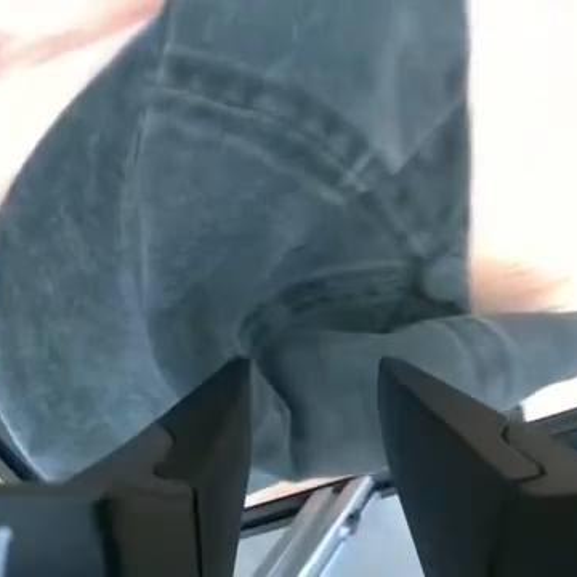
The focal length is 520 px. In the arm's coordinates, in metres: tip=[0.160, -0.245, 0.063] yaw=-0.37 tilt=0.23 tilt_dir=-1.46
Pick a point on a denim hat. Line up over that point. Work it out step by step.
Denim hat: pixel (314, 377)
Going straight down, the gripper lands at: (281, 250)
Offset right in the picture ≈ 0.005 m
Offset up in the picture ≈ -0.021 m
Picture right, in the arm's axes = (cos(yaw), sin(yaw)) = (cos(-0.37), sin(-0.37)) = (0.932, -0.362)
Picture up, in the arm's axes = (-sin(yaw), cos(yaw)) = (0.362, 0.932)
Move = offset right * picture right + offset up * picture up = 0.005 * (0.932, -0.362) + (-0.021) * (0.362, 0.932) = (-0.003, -0.021) m
Target = tip + move = (0.160, -0.245) + (-0.003, -0.021) = (0.157, -0.266) m
Distance to move = sqrt((-0.003)^2 + (-0.021)^2) = 0.021 m
Already lined up (within 0.02 m)? 0.021 >= 0.02, so no
